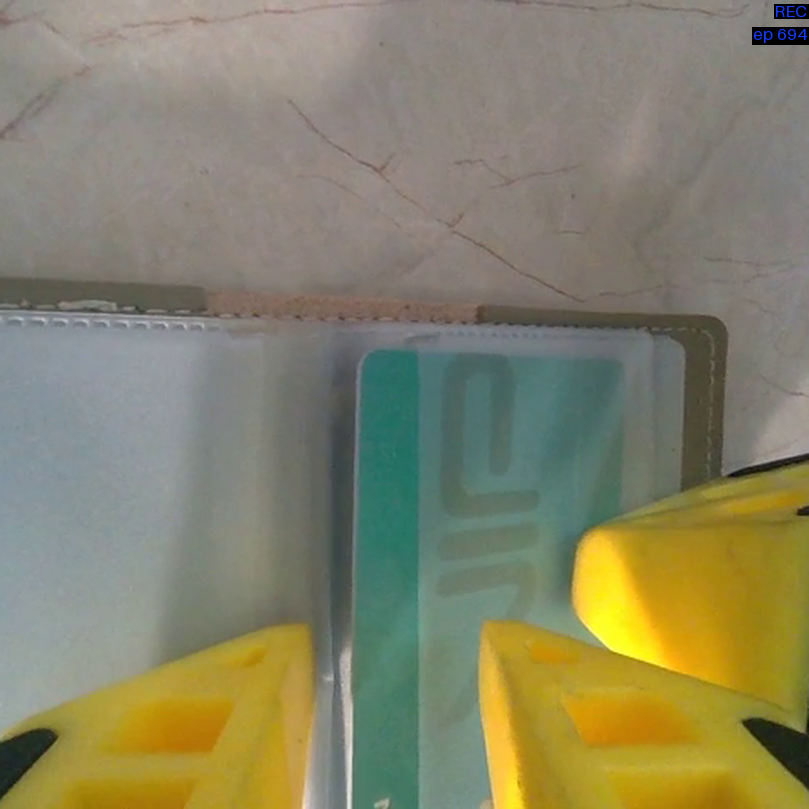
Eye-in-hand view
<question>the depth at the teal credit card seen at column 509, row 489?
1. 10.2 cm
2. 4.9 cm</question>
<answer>1</answer>
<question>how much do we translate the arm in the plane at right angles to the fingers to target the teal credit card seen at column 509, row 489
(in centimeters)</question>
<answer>Right: 1.8 cm, up: 1.6 cm.</answer>
